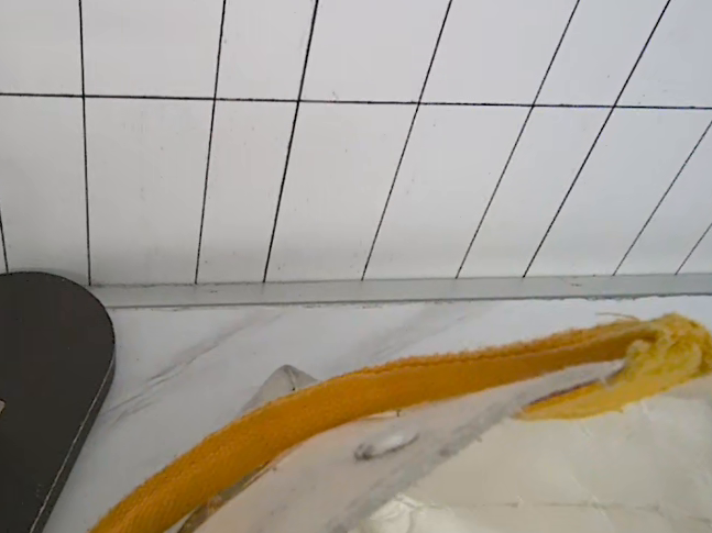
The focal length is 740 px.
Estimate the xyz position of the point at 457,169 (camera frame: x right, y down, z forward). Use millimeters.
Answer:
(61, -59, 519)

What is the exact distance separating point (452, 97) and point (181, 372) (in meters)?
0.230

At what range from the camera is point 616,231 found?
606 millimetres

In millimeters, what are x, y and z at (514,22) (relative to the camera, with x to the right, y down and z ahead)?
(84, -130, 455)

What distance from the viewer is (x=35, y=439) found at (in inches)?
14.69

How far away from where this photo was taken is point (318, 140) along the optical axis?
18.48 inches

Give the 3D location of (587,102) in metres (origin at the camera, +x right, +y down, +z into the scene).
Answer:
(0.138, -0.096, 0.512)

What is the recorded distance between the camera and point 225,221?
490 millimetres

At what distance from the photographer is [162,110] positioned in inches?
16.60

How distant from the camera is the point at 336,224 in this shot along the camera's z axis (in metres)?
0.521

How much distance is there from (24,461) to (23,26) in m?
0.216

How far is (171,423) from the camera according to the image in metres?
0.427

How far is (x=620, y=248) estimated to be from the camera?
62.1 cm

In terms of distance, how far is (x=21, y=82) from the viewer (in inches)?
15.13
